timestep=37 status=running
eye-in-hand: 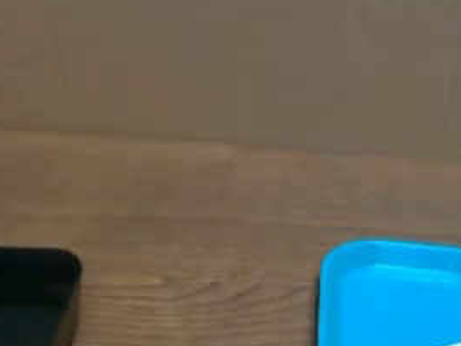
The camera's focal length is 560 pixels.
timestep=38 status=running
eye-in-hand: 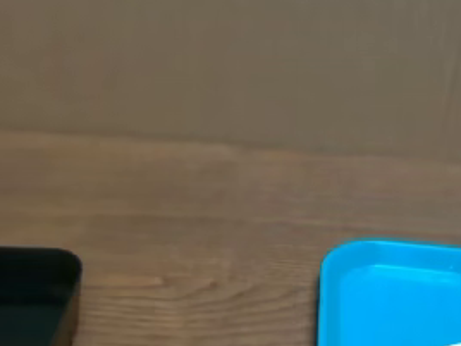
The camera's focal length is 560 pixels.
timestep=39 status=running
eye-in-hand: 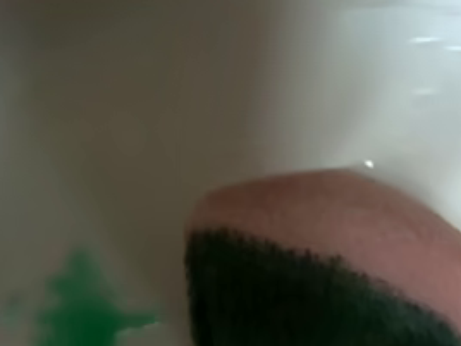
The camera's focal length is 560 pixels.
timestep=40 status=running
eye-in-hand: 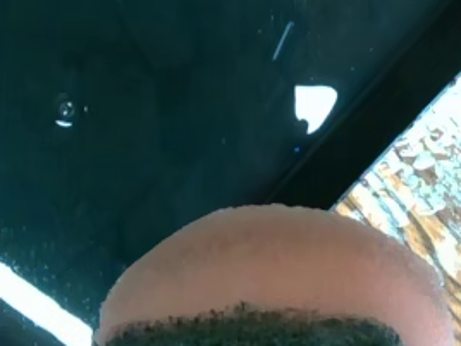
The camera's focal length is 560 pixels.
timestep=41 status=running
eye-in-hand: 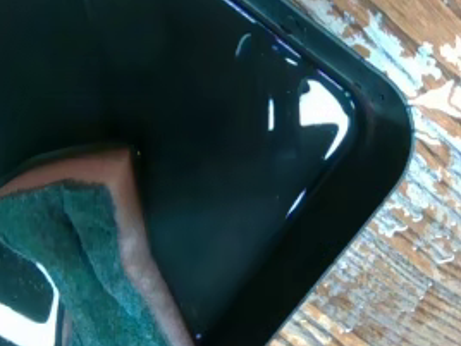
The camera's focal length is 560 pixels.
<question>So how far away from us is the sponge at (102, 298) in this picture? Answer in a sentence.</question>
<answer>The depth is 19.5 cm.</answer>
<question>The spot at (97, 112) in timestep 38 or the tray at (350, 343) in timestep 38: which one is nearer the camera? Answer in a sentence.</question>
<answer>The tray at (350, 343) in timestep 38 is closer.</answer>
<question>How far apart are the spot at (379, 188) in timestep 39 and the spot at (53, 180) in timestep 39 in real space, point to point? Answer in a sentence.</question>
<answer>I'd say 5.8 cm.</answer>
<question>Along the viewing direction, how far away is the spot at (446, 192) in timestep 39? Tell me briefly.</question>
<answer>Maybe 10.0 cm.</answer>
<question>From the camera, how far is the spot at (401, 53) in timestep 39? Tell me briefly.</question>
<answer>Around 9.4 cm.</answer>
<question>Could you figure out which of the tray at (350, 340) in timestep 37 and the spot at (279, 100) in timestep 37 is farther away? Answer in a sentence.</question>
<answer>That would be the spot at (279, 100) in timestep 37.</answer>
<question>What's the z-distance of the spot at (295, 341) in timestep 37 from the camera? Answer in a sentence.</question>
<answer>The depth is 34.3 cm.</answer>
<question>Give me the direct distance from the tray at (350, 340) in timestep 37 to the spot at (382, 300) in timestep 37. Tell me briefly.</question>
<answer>roughly 5.0 cm</answer>
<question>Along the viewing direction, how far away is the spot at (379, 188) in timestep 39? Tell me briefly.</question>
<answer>Somewhere near 10.1 cm.</answer>
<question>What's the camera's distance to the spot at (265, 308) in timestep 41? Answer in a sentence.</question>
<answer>I'd say 20.5 cm.</answer>
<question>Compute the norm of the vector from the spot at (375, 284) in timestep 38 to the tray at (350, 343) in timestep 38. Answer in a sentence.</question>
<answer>It's about 6.6 cm.</answer>
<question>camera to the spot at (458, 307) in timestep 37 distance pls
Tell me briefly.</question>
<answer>Close to 37.0 cm.</answer>
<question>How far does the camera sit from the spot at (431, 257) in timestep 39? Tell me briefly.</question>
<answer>Estimated at 9.8 cm.</answer>
